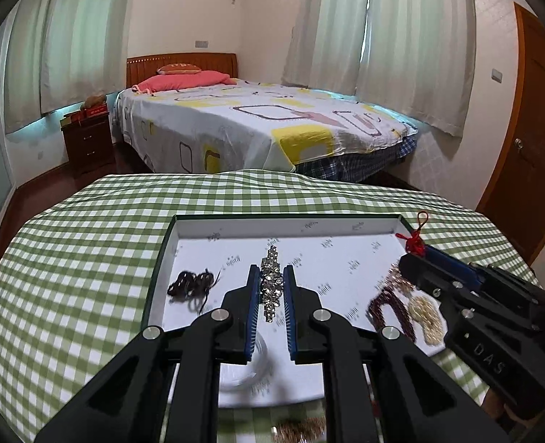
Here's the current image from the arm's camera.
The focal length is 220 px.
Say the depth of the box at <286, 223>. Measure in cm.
28.0 cm.
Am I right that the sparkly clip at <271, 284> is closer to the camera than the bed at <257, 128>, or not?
Yes.
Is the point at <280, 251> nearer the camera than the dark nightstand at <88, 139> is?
Yes.
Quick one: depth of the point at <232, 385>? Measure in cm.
13.9 cm.
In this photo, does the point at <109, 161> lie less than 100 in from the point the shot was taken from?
Yes.
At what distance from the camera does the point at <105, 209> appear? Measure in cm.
29.7 cm.
